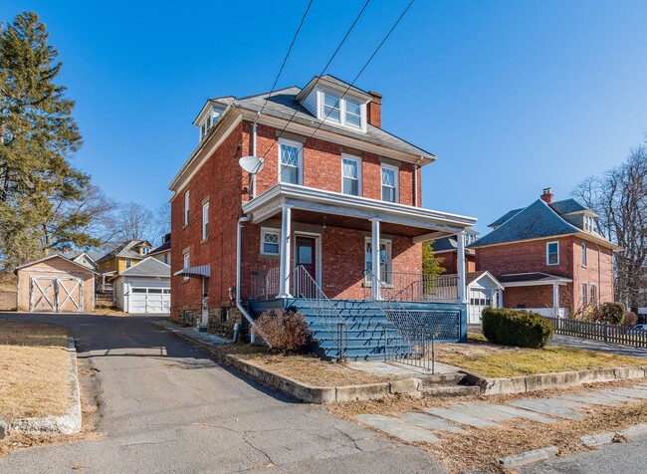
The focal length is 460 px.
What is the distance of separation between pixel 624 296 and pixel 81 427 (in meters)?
44.5

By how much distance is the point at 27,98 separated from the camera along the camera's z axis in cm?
3011

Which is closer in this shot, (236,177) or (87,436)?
(87,436)

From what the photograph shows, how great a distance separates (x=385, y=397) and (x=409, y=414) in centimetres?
88

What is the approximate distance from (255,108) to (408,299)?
8667 mm

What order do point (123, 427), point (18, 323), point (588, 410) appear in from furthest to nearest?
point (18, 323) → point (588, 410) → point (123, 427)

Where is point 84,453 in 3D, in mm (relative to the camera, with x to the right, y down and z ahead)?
(-2575, 2329, 4965)

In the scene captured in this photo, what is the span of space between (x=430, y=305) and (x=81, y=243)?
1109 inches

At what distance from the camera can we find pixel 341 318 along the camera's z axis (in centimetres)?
1174

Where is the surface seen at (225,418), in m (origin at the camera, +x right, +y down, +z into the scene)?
(-1.38, 2.55, 6.48)

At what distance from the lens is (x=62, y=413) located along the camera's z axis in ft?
18.8

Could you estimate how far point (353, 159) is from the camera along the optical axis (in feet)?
56.4

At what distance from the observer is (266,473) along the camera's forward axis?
4.57 meters

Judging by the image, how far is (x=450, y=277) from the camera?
1798 cm

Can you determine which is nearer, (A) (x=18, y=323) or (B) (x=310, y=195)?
(B) (x=310, y=195)

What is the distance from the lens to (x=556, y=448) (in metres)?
5.60

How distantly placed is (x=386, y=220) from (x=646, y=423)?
8876mm

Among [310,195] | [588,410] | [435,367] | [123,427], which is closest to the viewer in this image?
[123,427]

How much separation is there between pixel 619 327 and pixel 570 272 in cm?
1258

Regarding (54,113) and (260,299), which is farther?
(54,113)

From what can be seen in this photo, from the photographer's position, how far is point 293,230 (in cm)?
1525

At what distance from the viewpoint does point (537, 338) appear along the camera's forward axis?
14344 mm

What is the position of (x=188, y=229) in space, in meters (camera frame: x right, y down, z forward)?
(-6.13, -0.34, 20.98)
